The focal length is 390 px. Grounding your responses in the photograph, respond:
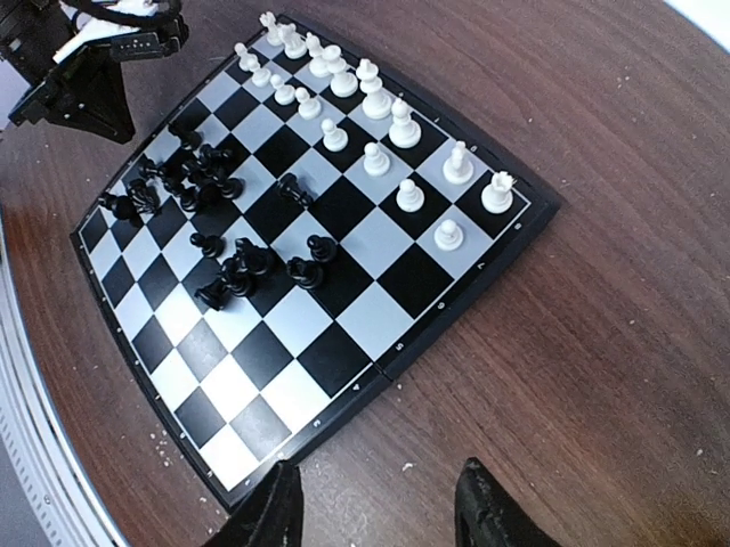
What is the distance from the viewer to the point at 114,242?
26.5cm

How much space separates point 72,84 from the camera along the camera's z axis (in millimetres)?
192

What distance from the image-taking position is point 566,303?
210mm

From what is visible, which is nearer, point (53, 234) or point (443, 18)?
point (443, 18)

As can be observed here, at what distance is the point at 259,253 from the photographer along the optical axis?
0.745 ft

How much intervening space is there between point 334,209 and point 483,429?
157mm

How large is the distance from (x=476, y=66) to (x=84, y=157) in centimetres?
38.9

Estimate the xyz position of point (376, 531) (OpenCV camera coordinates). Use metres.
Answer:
(0.004, 0.161, 0.202)

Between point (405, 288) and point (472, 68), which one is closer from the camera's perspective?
point (405, 288)

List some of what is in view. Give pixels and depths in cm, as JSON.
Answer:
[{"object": "board", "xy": [342, 321], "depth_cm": 21.7}]

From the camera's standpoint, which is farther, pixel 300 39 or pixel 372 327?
pixel 300 39

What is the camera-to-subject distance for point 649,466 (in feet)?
0.580

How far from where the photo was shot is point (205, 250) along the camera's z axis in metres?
0.234

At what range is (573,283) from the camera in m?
0.211

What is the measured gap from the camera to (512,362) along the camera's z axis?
0.687ft

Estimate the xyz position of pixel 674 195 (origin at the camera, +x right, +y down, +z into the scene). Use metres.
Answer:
(0.210, -0.052, 0.207)

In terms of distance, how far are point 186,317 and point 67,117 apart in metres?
0.190

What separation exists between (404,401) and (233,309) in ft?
0.388
